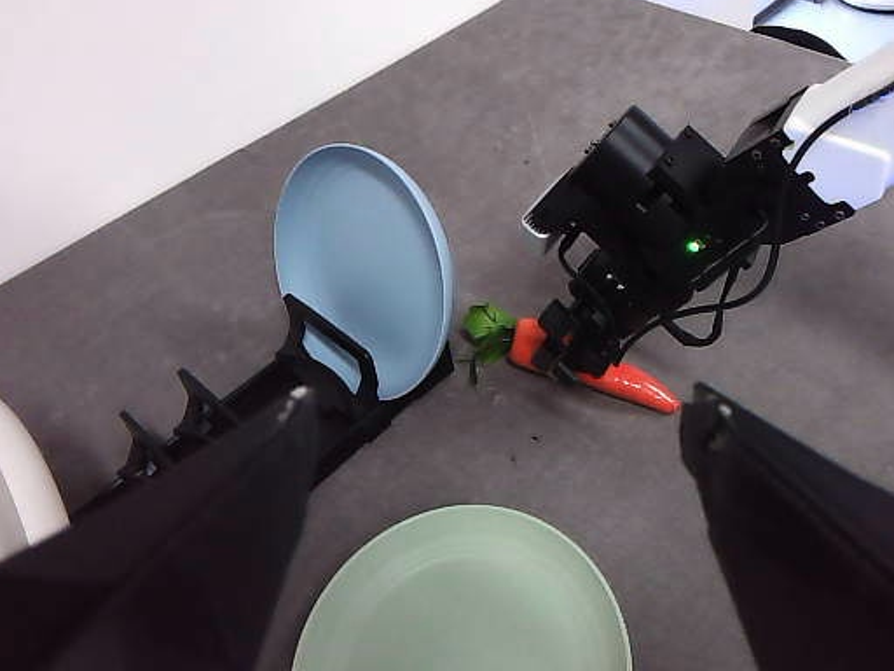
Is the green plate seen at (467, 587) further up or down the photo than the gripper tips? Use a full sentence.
In the photo, the green plate seen at (467, 587) appears further down.
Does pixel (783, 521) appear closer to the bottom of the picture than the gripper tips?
Yes.
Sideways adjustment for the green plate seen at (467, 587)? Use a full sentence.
Measured left/right from the fingertips, the green plate sits 0.022 metres to the left.
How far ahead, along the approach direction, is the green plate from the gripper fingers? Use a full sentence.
Moving straight along its axis, the tool tip reaches the level of the green plate after 0.290 metres.
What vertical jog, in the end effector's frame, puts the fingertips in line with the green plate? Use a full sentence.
Aligning the fingers with the green plate, as seen in the wrist camera, takes a vertical move of 0.311 metres down.
